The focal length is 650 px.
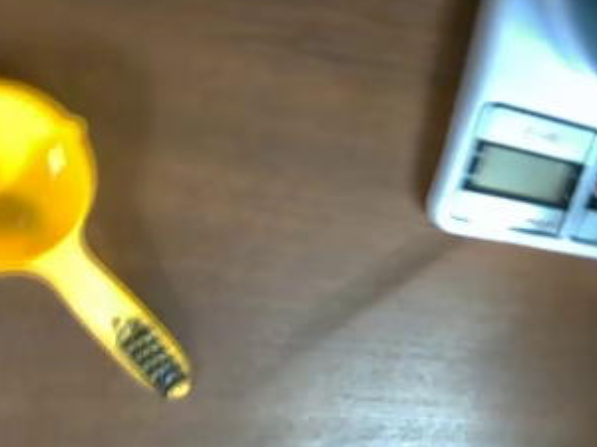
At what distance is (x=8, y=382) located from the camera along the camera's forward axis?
26.7 cm

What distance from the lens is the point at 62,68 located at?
0.251 m

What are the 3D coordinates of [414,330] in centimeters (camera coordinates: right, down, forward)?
(6.0, 5.5, 32.6)

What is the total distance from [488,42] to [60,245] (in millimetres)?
195

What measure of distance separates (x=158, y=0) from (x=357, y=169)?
11.0 centimetres

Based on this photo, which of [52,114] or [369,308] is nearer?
[52,114]

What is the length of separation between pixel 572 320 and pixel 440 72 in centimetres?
16.3

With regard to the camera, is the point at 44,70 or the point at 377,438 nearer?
the point at 44,70

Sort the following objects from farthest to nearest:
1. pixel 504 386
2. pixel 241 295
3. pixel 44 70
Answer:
pixel 504 386
pixel 241 295
pixel 44 70

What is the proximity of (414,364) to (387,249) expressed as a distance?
0.217 ft

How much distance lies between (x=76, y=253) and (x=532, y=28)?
0.212m

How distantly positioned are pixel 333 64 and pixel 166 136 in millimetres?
78

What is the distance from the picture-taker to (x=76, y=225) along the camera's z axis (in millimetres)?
236

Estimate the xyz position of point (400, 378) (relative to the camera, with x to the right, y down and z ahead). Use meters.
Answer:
(0.053, 0.081, 0.330)

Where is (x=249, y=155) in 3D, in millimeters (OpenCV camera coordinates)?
(-21, -29, 281)

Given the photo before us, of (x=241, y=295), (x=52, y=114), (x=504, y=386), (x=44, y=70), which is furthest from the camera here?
(x=504, y=386)

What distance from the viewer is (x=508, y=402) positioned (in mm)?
357

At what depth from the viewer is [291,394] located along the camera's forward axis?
311 mm

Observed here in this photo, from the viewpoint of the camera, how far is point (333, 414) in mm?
321

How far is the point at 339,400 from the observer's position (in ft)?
1.051

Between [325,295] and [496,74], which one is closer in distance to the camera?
[496,74]

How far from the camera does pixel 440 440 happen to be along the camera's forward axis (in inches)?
13.66

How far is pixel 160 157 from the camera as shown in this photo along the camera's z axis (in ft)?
0.883
